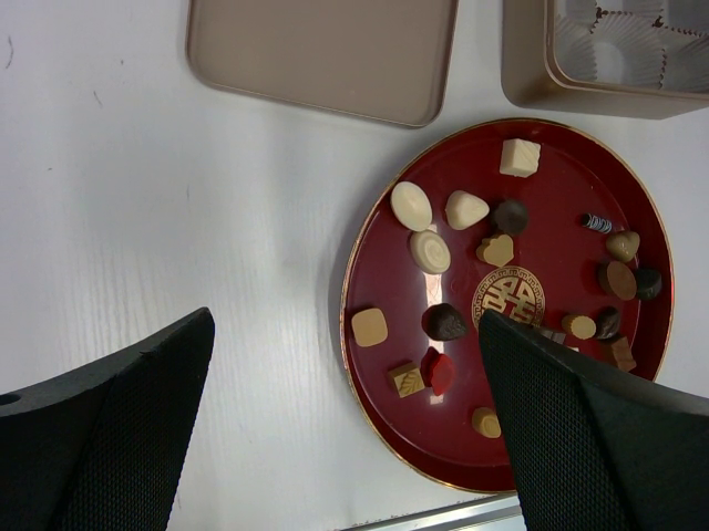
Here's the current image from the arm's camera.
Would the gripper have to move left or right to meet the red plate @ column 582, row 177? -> Right.
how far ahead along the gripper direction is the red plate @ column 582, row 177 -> 21.4 centimeters.
